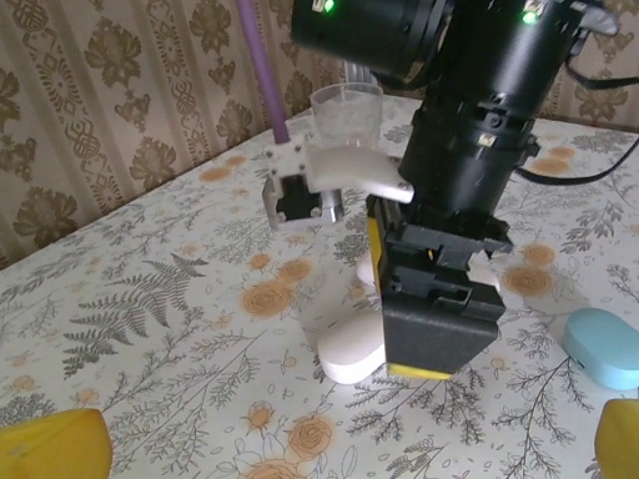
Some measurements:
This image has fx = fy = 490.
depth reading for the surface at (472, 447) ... 284 mm
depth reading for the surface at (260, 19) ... 698 mm
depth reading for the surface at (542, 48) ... 207 mm
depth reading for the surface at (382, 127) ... 699 mm
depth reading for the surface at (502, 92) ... 216 mm
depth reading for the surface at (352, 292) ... 414 mm
